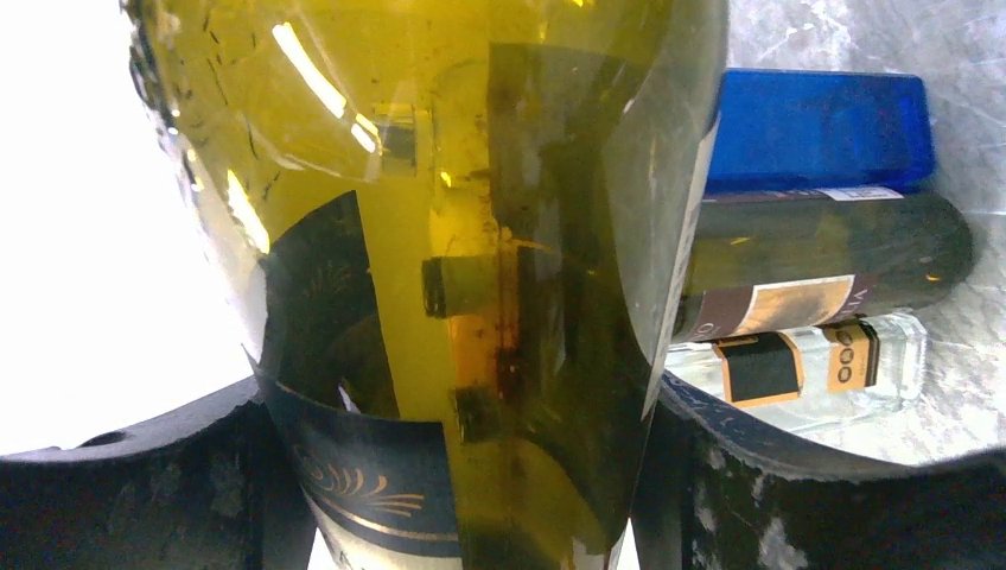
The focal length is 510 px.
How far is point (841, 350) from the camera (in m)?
0.28
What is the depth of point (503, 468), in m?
0.08
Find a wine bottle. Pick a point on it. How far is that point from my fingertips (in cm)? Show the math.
Where the fingertips would meet: pixel (480, 348), depth ~ 14.9 cm
Wine bottle: pixel (808, 255), depth ~ 23.8 cm
Ahead = object depth - fingertip depth = 23.8 - 14.9 = 8.9 cm
Right of the fingertips ~ 15.0 cm
Down from the fingertips ~ -3.3 cm
Total distance = sqrt(ahead**2 + right**2 + down**2) = sqrt(8.9**2 + 15.0**2 + (-3.3)**2) = 17.8 cm
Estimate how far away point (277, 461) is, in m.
0.10
